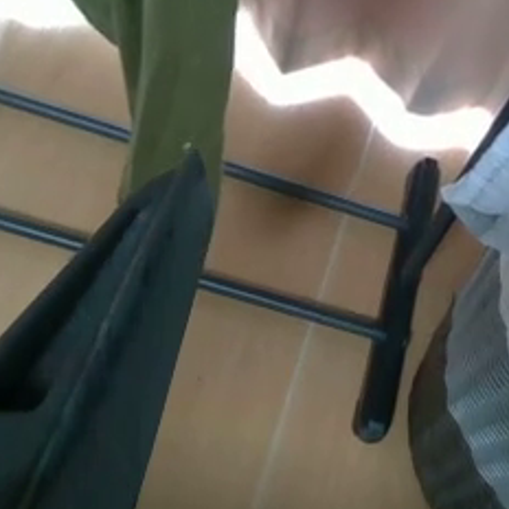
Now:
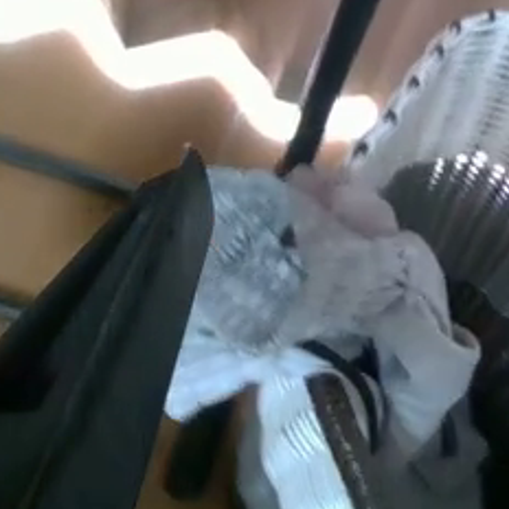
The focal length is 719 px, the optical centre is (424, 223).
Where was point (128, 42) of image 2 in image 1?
[279, 68]
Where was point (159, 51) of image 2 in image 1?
[304, 75]
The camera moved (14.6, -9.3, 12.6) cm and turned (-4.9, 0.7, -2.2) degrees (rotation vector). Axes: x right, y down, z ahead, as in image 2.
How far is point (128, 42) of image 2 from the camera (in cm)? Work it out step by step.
Match in image 1: (279, 68)
Lens distortion: small
Corrected for the turn = (279, 68) rotated by (4.9, -0.7, 2.2) degrees = (274, -4)
Parallax in x = 274 - 128 = 146 px
Pixels from centre = 274 - 424 = -150 px
Depth = (focal length * move right - pixels from centre * move ahead) / parallax = (719 * 14.6 - (-150) * 12.6) / 146 = (10497.4 - (-1890)) / 146 = 12387.4 / 146 = 84.8 cm
